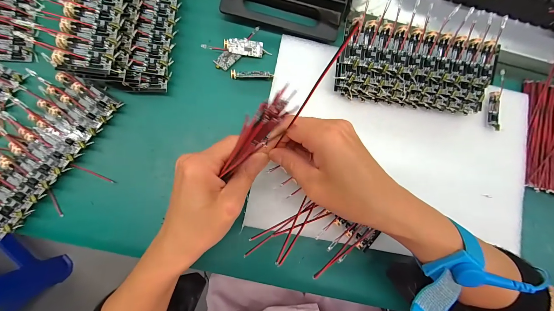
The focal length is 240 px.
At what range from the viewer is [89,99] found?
0.785ft

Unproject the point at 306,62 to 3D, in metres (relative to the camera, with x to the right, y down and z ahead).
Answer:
(0.034, -0.107, 0.271)

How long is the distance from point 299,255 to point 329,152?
0.505 ft

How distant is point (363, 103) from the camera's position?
0.268 metres

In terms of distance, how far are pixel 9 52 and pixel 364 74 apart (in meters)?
0.364

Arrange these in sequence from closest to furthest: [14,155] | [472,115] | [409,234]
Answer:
[409,234]
[14,155]
[472,115]

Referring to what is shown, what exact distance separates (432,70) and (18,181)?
1.375 ft

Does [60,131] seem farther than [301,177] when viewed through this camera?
Yes

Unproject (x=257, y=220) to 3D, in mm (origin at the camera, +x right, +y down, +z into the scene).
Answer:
(-20, 67, 245)

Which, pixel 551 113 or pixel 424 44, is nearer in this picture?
pixel 424 44

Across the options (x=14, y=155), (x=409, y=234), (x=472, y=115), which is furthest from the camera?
(x=472, y=115)

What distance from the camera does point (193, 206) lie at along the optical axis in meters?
0.163

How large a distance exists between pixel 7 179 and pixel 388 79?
0.381 meters

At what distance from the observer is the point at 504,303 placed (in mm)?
163

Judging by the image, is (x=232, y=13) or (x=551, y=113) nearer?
(x=232, y=13)

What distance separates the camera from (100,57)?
0.211 meters

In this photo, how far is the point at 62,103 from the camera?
0.235 m

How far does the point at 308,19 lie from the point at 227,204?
233 mm

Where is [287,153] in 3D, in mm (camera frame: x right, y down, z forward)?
(8, -1, 182)

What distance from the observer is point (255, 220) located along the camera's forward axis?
0.244 metres

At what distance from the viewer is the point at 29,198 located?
22.1cm

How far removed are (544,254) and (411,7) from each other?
0.353 meters

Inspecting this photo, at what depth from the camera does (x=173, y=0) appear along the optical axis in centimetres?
25.1
